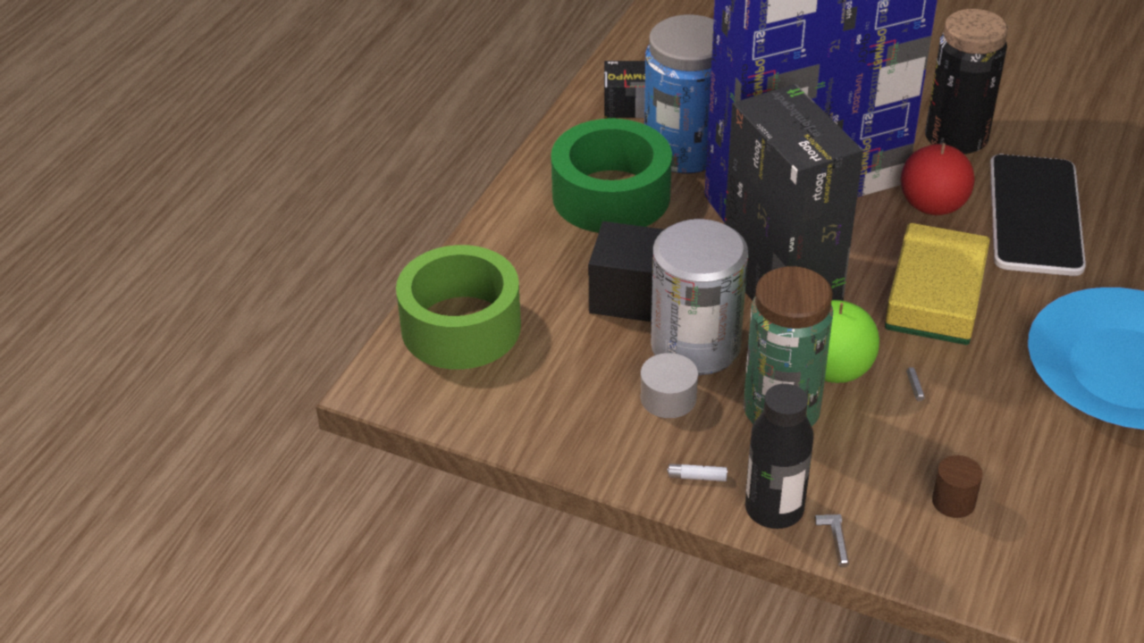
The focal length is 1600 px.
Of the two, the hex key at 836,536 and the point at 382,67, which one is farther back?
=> The point at 382,67 is the more distant one.
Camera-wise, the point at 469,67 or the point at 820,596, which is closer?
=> Closer: the point at 820,596
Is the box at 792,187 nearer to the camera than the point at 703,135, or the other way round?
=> The box at 792,187 sits closer.
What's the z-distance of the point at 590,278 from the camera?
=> Somewhere near 1.33 m.
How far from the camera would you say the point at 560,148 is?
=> Estimated at 1.45 m.
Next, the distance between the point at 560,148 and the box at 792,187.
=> 0.29 m or so.
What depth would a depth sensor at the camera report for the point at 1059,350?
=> The camera is 1.30 m from the point at 1059,350.
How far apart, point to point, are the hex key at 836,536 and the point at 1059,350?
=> Somewhere around 0.28 m.
